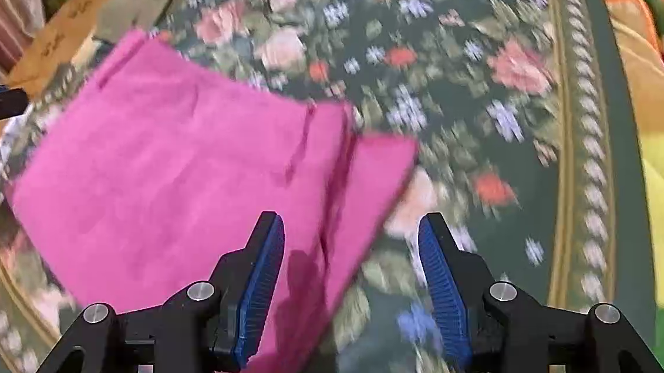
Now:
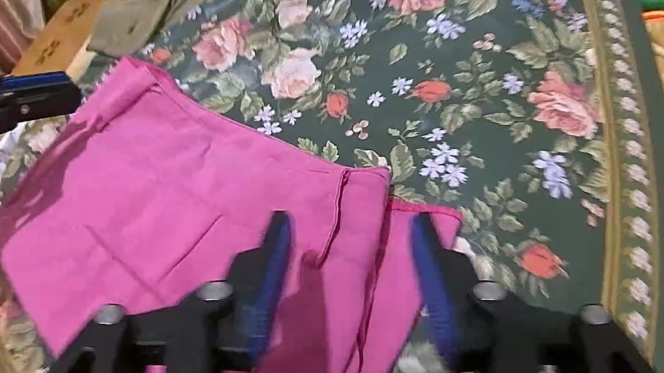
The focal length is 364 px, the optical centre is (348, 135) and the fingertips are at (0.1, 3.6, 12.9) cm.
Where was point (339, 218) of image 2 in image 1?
[304, 139]
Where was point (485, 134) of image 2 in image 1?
[447, 91]
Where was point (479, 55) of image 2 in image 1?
[443, 28]
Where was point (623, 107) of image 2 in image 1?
[578, 70]
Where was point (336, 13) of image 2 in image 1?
out of view
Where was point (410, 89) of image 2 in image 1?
[382, 56]
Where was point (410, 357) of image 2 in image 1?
[373, 265]
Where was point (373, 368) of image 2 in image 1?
[340, 273]
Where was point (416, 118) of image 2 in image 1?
[386, 79]
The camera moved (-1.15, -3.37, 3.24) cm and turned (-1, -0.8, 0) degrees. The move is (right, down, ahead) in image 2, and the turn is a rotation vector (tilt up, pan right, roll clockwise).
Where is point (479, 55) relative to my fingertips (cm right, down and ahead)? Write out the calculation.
Same point in image 1: (443, 28)
Lens distortion: too large to triangulate
Depth ≈ 23.4 cm
Right of the camera ≈ 9.0 cm
Down from the camera ≈ -5.5 cm
Offset = (right, down, depth) − fingertips = (9.0, -5.5, 23.4) − (0.1, 3.6, 12.9) = (8.9, -9.1, 10.5) cm
Would closing now pinch that exact spot? no
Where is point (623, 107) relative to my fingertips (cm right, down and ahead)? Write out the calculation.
Same point in image 1: (578, 70)
Lens distortion: too large to triangulate
Depth ≈ 19.5 cm
Right of the camera ≈ 18.8 cm
Down from the camera ≈ -1.9 cm
Offset = (right, down, depth) − fingertips = (18.8, -1.9, 19.5) − (0.1, 3.6, 12.9) = (18.7, -5.5, 6.6) cm
Would closing now pinch that exact spot? no
